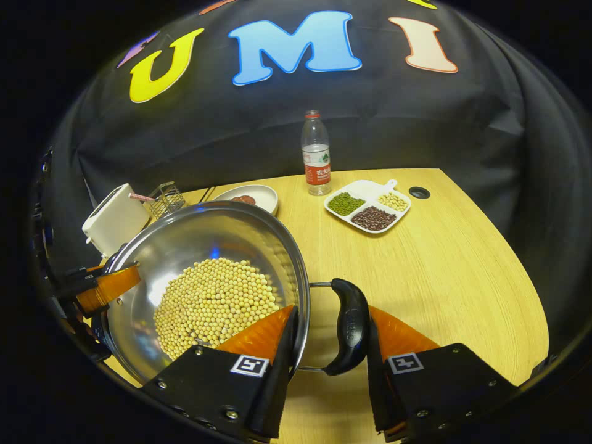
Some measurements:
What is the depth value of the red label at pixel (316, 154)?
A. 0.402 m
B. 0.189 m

A

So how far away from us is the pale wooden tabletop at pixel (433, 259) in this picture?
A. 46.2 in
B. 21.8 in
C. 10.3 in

C

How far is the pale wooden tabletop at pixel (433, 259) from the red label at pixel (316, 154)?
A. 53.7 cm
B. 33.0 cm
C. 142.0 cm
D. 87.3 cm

B

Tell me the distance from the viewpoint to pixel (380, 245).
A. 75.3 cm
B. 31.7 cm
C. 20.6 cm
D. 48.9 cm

B

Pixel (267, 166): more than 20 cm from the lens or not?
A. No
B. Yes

B

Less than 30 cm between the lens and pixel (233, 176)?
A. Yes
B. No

B

